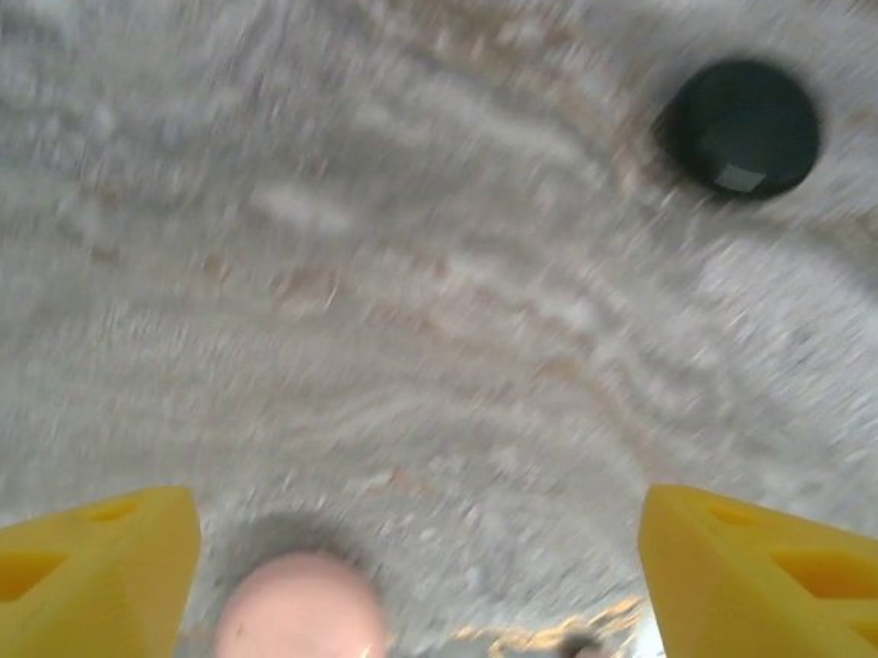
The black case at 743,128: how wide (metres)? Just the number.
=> 0.048
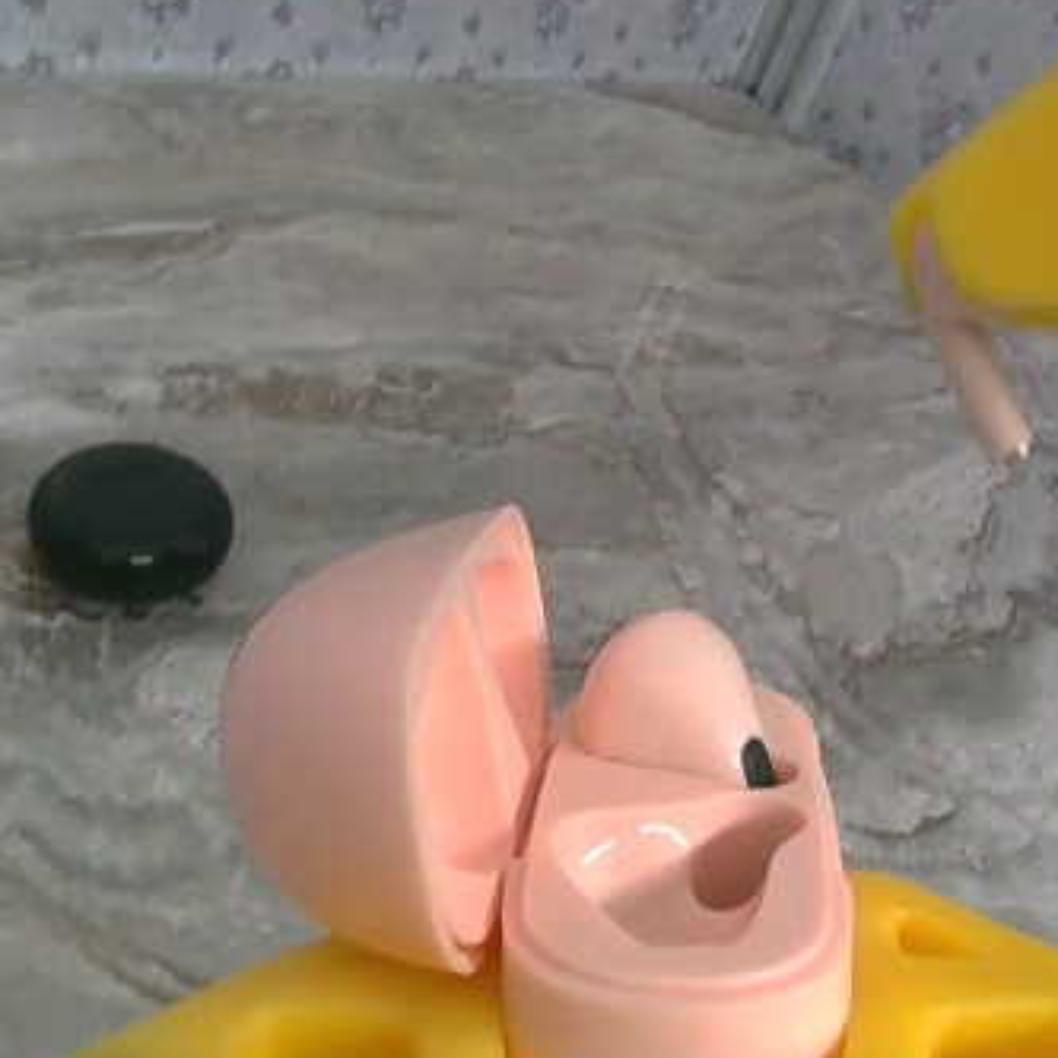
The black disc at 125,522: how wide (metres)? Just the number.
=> 0.049
